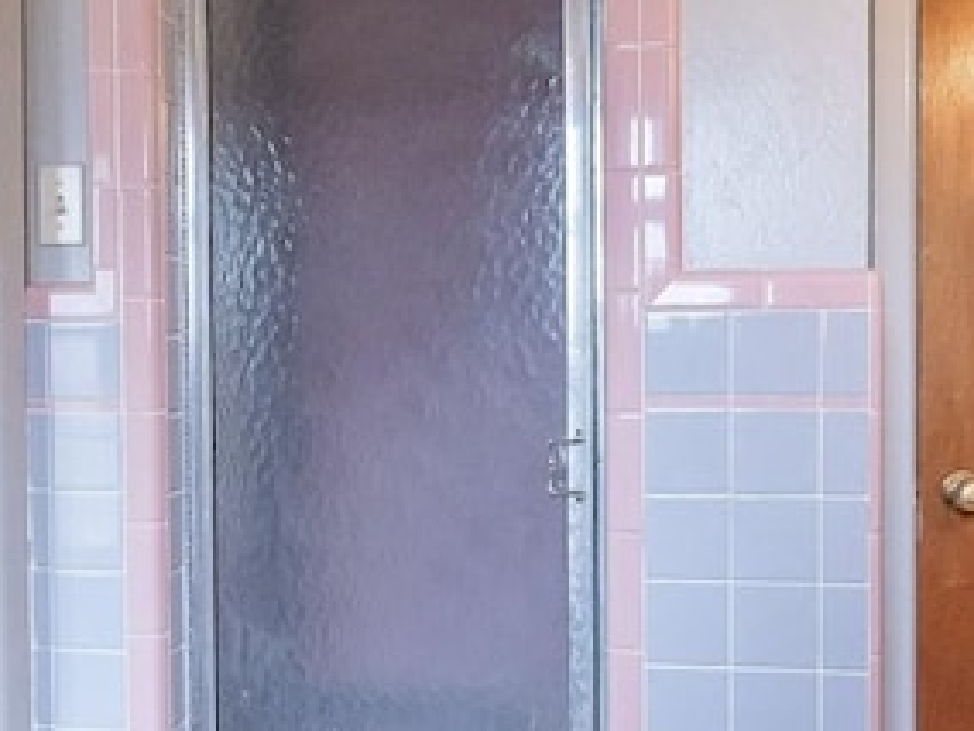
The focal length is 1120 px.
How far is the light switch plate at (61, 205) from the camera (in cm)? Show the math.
Endpoints: (61, 164), (62, 247)
Real size ≈ 11.1 cm
Size in pixels = √((62 - 61)² + (247 - 164)²) = 83 px
Depth = focal length · real size / size in pixels = 1120 · 11.1 / 83 = 149.8 cm
